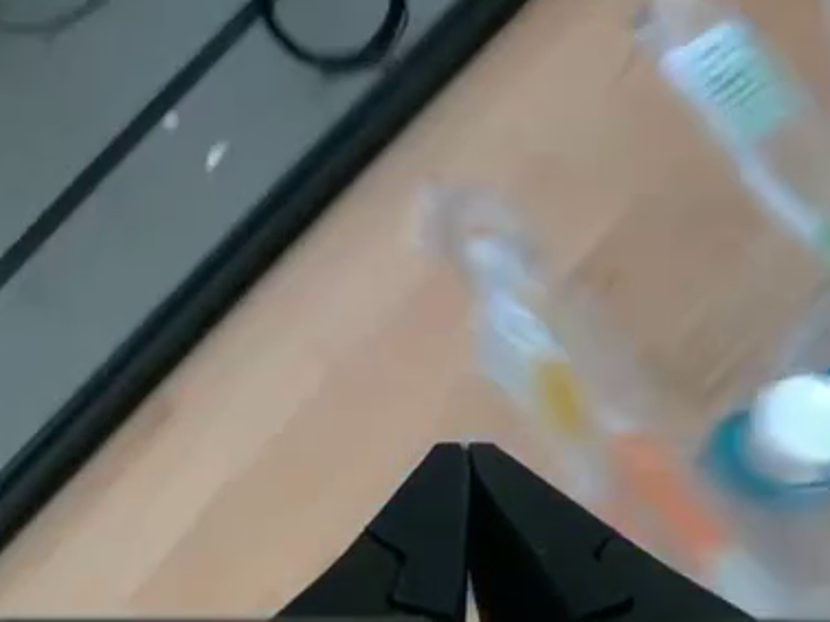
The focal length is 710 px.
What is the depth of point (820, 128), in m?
0.28
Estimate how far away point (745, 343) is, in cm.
26.7
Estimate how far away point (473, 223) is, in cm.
31.9
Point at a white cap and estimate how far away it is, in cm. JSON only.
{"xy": [811, 416], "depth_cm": 18.2}
